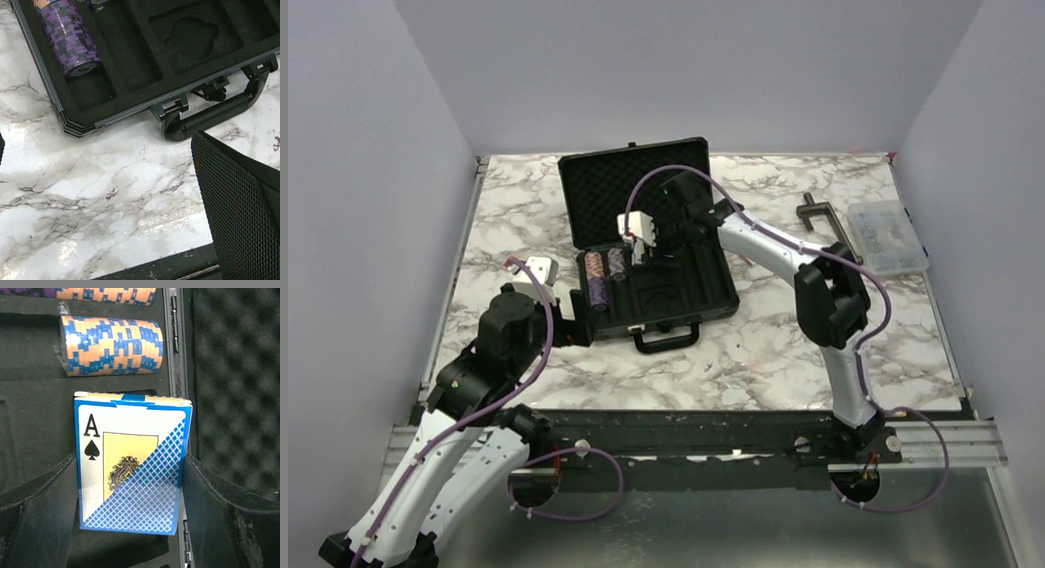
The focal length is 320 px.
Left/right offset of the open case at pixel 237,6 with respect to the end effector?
160 millimetres right

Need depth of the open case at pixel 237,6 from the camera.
~379 millimetres

